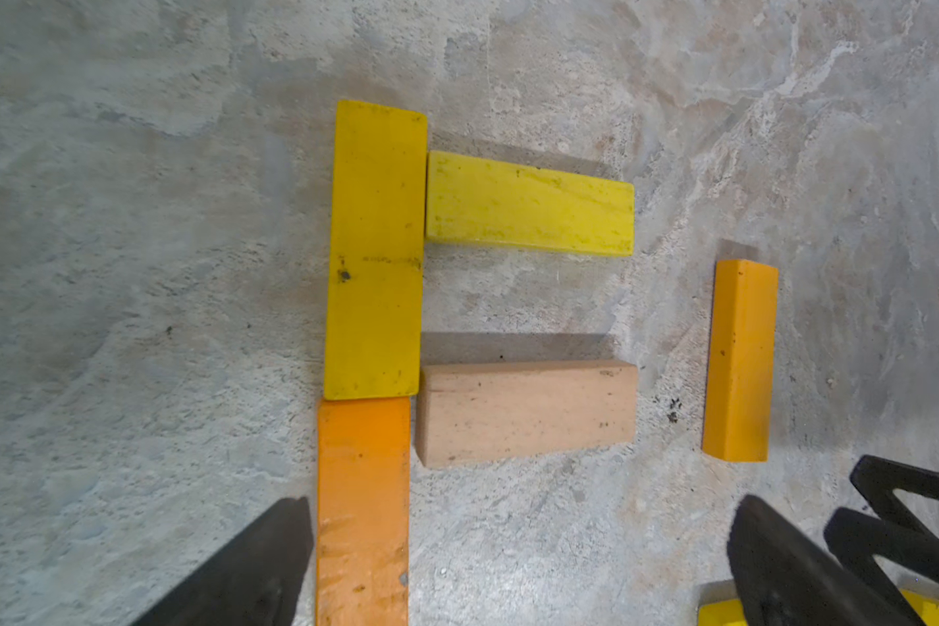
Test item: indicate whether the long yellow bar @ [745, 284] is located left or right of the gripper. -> The lateral correction needed for the long yellow bar @ [745, 284] is to the right.
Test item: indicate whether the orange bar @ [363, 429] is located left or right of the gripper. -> The lateral correction needed for the orange bar @ [363, 429] is to the left.
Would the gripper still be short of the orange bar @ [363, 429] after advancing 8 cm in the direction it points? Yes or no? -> no
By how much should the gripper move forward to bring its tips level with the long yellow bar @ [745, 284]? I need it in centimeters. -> The along-axis distance from the fingertips to the long yellow bar @ [745, 284] works out to 12.1 cm.
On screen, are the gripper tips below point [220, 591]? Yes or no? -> No.
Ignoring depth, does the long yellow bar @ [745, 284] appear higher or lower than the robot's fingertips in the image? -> The long yellow bar @ [745, 284] is higher in the image.
